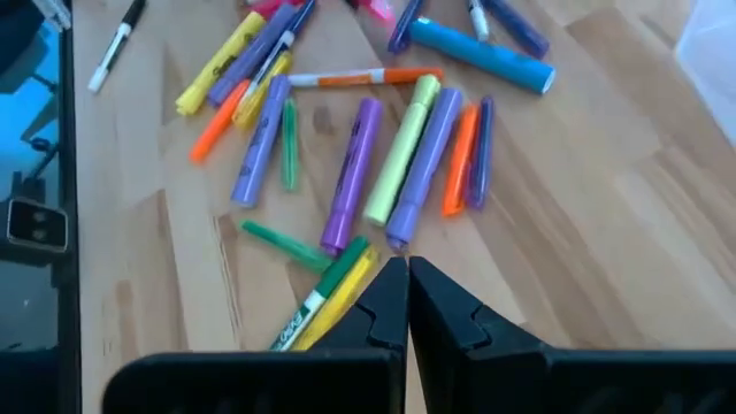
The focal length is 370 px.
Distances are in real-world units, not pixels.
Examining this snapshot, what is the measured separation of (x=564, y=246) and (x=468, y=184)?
69 millimetres

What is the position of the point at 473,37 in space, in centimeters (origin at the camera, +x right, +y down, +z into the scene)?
(7.9, -13.7, 29.9)

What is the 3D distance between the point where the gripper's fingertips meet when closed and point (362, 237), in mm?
147

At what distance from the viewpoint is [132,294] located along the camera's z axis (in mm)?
297

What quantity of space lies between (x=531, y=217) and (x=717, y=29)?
7.05 inches

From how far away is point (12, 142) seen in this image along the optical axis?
387 mm

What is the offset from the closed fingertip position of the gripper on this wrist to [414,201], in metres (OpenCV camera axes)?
(0.016, -0.022, 0.138)

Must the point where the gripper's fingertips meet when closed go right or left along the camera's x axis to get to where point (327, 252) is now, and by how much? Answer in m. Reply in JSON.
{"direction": "left", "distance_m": 0.044}

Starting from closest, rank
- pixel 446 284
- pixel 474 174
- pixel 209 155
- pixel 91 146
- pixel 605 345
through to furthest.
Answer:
pixel 446 284 < pixel 605 345 < pixel 474 174 < pixel 209 155 < pixel 91 146

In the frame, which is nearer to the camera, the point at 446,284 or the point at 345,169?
the point at 446,284

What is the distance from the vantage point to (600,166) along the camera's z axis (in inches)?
9.34

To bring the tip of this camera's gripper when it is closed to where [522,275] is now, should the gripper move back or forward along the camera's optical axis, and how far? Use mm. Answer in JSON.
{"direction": "forward", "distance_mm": 117}

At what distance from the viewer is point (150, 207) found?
1.069 ft

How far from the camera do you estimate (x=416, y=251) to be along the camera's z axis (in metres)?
0.249

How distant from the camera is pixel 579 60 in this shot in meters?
0.268

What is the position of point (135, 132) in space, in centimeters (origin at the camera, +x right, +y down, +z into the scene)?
(-23.7, -7.4, 36.7)

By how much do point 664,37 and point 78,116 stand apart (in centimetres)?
54.1

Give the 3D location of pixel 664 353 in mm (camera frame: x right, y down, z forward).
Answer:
(28, 14, 35)

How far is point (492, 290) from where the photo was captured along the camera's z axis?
228mm

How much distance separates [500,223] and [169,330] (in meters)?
0.251

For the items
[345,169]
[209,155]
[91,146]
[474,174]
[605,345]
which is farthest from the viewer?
[91,146]

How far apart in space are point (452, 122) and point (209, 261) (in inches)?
8.32

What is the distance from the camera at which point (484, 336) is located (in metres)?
0.061

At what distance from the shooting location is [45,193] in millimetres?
342

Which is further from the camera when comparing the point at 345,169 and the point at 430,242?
the point at 345,169

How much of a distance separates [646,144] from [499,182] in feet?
0.304
